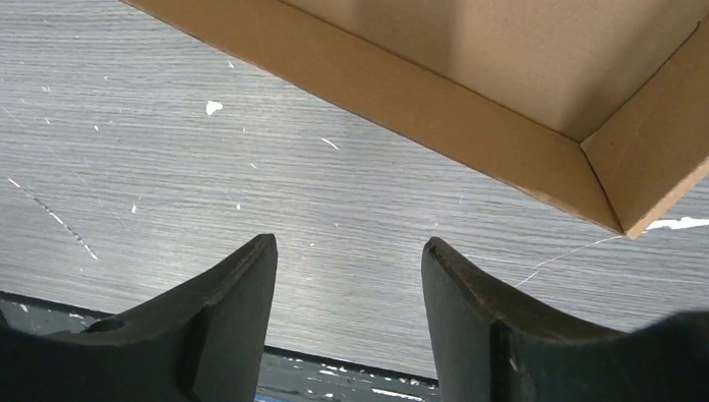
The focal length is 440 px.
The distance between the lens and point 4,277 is 37.7cm.
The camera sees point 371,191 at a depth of 23.5cm.
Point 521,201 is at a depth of 21.6cm.
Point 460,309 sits 9.4cm from the camera.
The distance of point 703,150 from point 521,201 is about 9.4cm.
